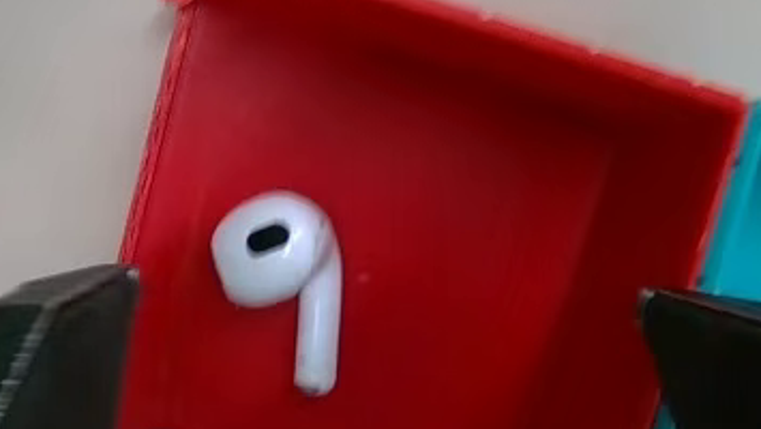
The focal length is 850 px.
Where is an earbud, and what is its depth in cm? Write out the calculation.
Position in the image: (275, 252)
Opposite edges: (249, 200), (336, 375)
Apparent size = sqrt((336 - 249)^2 + (375 - 200)^2) = 195 px
True size ≈ 3.1 cm
Distance = focal length * true size / apparent size = 850 * 3.1 / 195 = 13.5 cm
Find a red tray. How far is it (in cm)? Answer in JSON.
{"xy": [509, 176], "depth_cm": 13.7}
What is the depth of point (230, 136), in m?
0.130
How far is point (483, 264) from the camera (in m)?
0.139
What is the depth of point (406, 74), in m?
0.132
